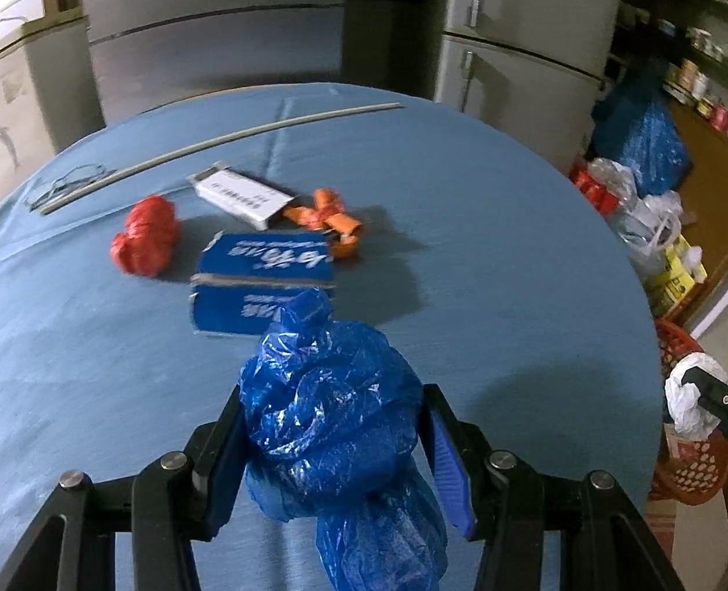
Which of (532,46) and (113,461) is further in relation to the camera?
(532,46)

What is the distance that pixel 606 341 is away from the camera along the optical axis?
10.05 inches

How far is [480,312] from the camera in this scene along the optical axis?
10.36 inches

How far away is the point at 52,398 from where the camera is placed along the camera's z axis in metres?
0.174

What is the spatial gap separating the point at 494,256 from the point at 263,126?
35.5 cm

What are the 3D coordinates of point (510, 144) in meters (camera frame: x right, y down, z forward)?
(0.233, -0.236, 0.496)

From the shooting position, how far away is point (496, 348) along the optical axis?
0.242 meters

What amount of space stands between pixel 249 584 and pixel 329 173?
0.371m

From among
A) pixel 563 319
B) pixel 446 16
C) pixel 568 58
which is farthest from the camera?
pixel 568 58

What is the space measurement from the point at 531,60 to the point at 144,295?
3.119ft

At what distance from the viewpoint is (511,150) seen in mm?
481

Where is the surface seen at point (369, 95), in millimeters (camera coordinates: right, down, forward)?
(16, -365, 583)

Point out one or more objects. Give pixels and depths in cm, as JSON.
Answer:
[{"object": "crumpled blue plastic bag", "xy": [329, 425], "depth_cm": 9.0}, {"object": "orange wrapper", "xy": [331, 221], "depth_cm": 28.0}, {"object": "round blue table", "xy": [43, 367], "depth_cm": 18.7}, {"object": "blue carton", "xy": [265, 285], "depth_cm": 21.3}, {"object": "red wad", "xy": [148, 242], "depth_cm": 23.5}]

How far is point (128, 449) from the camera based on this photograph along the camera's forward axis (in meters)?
0.166

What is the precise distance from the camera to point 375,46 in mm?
1173

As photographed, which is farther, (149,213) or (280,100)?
(280,100)

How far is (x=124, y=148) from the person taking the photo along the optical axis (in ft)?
1.363

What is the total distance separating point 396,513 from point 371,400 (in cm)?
3.5
